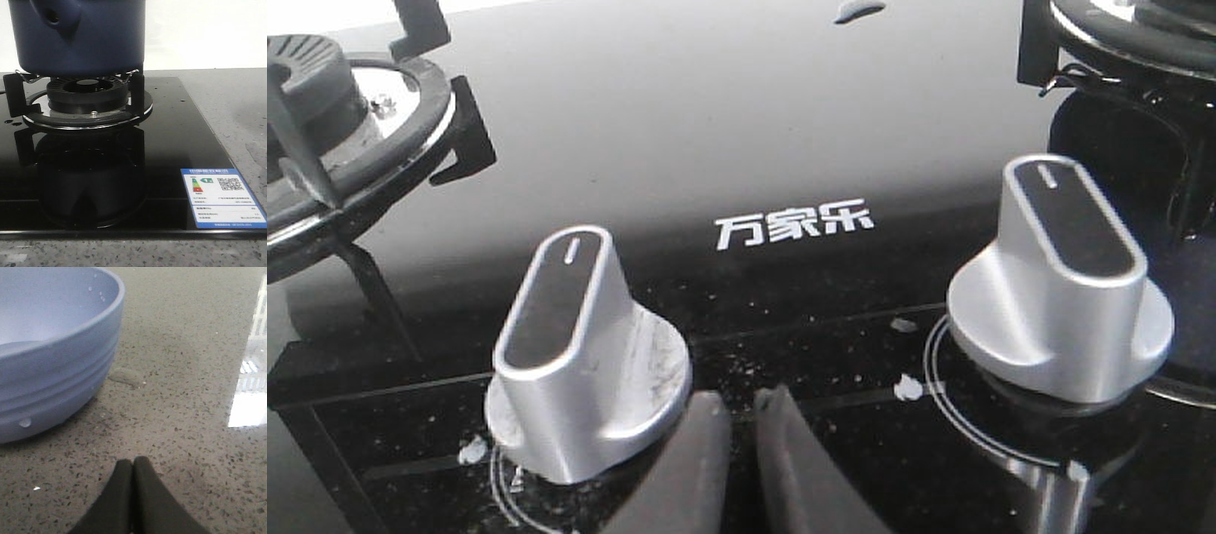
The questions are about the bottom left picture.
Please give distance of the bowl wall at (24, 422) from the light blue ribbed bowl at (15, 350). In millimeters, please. 42 mm
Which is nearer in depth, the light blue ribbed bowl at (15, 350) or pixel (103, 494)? pixel (103, 494)
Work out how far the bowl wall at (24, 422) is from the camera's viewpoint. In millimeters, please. 143 mm
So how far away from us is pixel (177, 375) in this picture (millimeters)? 233 mm
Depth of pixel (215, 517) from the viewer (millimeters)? 138 mm
